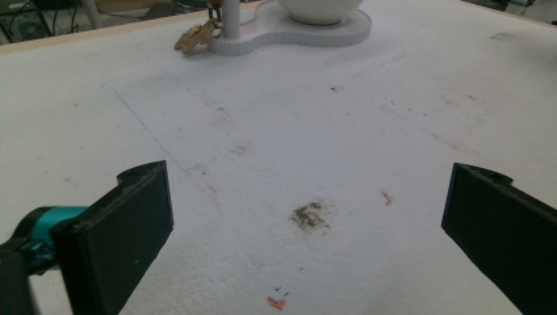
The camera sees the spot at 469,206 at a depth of 8.5 cm.
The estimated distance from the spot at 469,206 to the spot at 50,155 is 24.6 cm.
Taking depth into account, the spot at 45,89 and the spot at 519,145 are 42.0 cm apart.
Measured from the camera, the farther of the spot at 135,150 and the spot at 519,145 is the spot at 519,145.
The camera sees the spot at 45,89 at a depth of 25.5 cm.
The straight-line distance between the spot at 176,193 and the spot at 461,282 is 17.1 cm.
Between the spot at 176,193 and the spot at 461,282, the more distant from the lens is the spot at 176,193.
